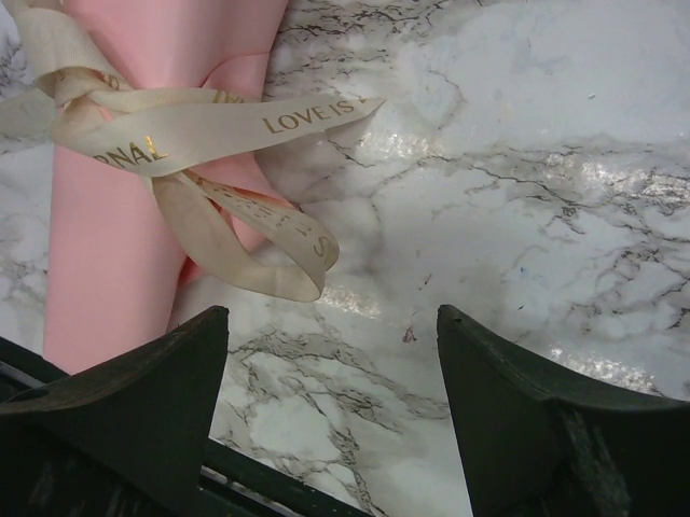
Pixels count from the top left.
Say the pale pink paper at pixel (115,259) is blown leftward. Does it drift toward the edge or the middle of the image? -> The edge.
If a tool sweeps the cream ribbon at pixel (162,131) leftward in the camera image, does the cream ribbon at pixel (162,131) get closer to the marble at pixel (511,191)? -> No.
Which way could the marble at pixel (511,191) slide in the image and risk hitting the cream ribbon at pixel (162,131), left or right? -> Left.
